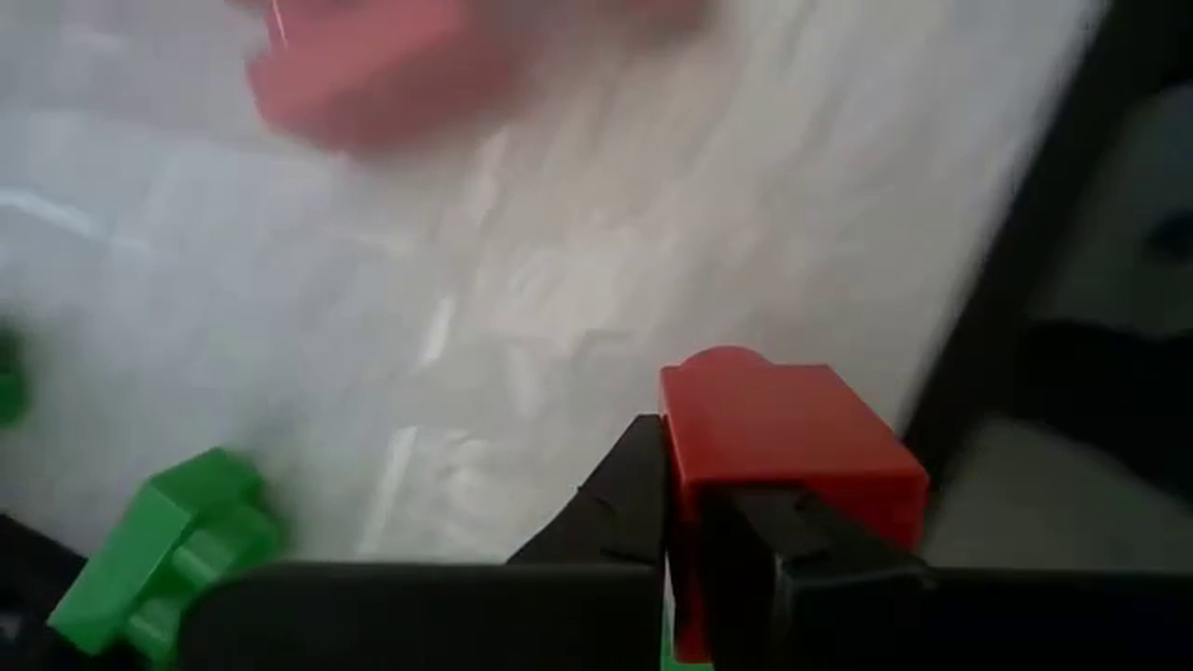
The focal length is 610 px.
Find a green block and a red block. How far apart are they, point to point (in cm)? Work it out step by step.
Green block: pixel (196, 532), depth ~ 18.2 cm
Red block: pixel (379, 68), depth ~ 18.3 cm
Offset across the image ~ 15.2 cm
Depth offset = 18.3 - 18.2 = 0.1 cm
Total distance = sqrt(offset across the image**2 + depth offset**2) = sqrt(15.2**2 + 0.1**2) = 15.2 cm
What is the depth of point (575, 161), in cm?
18.2
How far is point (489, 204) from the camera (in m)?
0.189
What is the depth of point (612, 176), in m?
0.180
